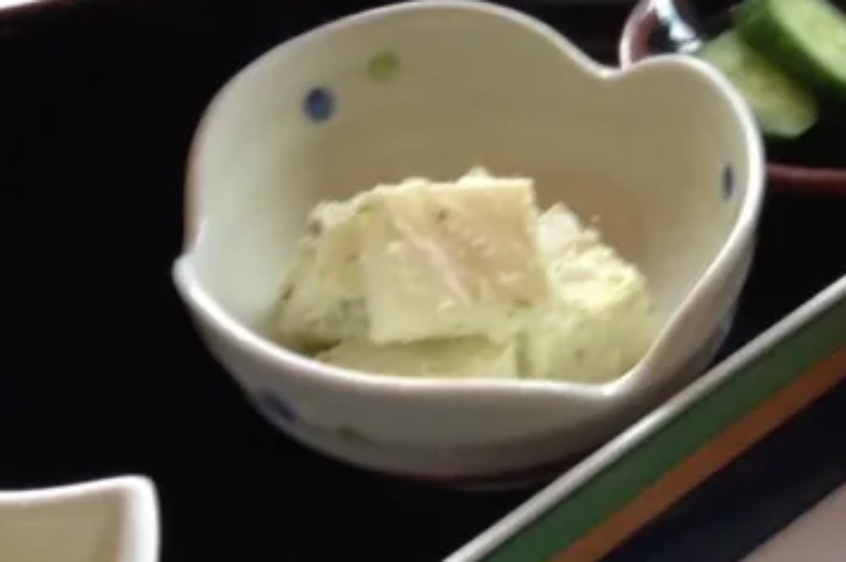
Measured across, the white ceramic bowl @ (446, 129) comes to 8.9 cm.
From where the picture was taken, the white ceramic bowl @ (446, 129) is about 43.9 cm away.
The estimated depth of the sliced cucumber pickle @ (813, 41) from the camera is 45.0 cm.
